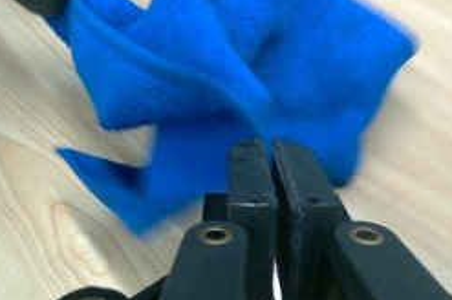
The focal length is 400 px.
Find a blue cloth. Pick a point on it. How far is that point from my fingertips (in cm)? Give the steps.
Where the fingertips would meet: pixel (263, 169), depth: about 11.2 cm
Blue cloth: pixel (215, 52), depth: about 14.3 cm
Ahead = object depth - fingertip depth = 14.3 - 11.2 = 3.1 cm
Right of the fingertips: about -1.5 cm
Down from the fingertips: about -4.0 cm
Distance = sqrt(ahead^2 + right^2 + down^2) = sqrt(3.1^2 + (-1.5)^2 + (-4.0)^2) = 5.3 cm
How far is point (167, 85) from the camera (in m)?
0.15
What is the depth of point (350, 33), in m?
0.20
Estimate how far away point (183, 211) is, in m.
0.18
